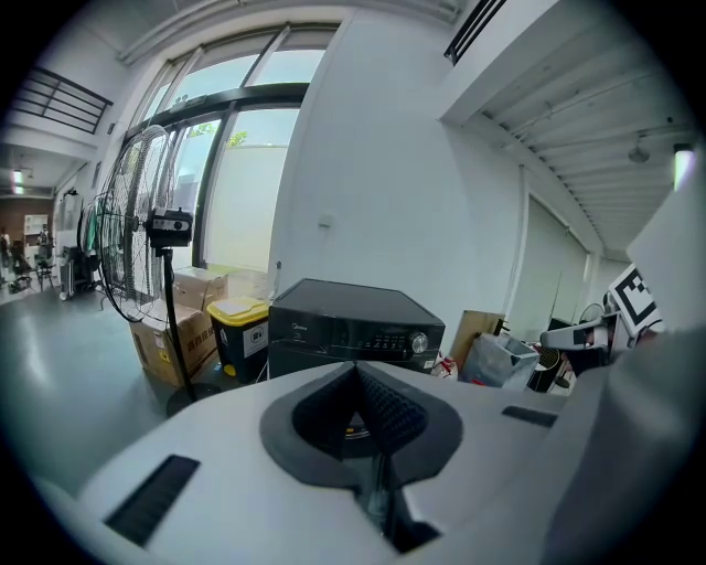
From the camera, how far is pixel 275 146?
1254 millimetres

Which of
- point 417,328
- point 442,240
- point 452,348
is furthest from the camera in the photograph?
point 452,348

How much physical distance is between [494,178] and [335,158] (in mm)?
1485

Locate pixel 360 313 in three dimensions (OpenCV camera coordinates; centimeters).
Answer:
(2.3, 9.6, 52.8)

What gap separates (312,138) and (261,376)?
1.784 m

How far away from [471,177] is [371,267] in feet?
4.008

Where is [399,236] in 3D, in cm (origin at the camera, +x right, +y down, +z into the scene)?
(34.6, -35.1, 118.8)

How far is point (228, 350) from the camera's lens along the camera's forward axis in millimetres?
961

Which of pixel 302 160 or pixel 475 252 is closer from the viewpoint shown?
pixel 302 160

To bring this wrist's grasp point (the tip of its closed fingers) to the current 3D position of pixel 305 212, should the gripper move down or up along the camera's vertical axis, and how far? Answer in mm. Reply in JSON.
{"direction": "up", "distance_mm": 561}

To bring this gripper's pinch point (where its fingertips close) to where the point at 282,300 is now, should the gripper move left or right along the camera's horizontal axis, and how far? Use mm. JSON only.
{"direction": "left", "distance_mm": 243}

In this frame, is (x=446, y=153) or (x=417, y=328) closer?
(x=417, y=328)

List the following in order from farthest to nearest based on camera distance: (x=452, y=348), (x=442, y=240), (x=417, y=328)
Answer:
1. (x=452, y=348)
2. (x=442, y=240)
3. (x=417, y=328)

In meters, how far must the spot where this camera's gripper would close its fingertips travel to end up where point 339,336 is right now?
0.390

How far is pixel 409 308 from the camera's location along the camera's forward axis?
66.5 centimetres

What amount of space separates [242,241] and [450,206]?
6.113 ft

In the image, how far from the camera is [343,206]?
1.120m

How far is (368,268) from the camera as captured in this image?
121.6 cm

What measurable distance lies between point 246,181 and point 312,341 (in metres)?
1.674

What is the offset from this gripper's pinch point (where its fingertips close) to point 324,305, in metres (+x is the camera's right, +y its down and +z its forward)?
(-0.104, 0.019, 0.447)

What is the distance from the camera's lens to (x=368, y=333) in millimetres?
487

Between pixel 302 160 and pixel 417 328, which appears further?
pixel 302 160

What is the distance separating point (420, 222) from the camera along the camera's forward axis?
117.9 centimetres

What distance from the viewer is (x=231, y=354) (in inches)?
37.97

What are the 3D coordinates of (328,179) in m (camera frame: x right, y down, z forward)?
(-0.178, -0.750, 1.074)

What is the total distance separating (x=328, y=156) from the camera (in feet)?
3.406

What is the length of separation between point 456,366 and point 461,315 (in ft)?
1.715
